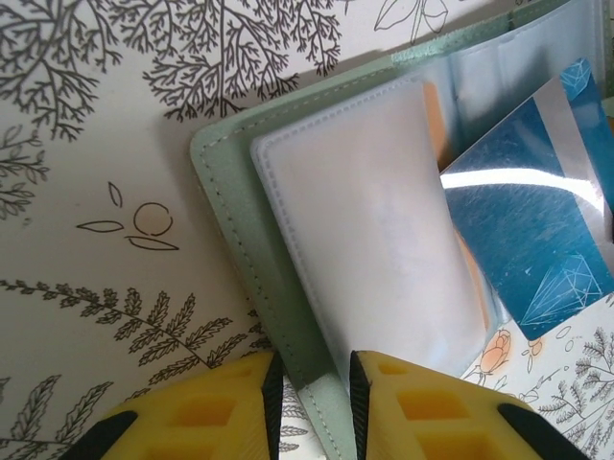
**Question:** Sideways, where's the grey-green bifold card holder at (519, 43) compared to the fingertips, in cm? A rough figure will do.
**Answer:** Close to 6 centimeters right.

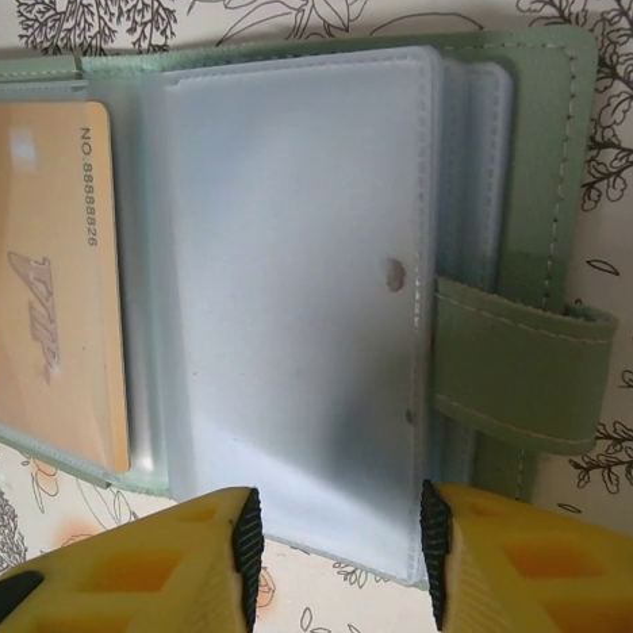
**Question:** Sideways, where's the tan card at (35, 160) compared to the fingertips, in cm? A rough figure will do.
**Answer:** Close to 7 centimeters left.

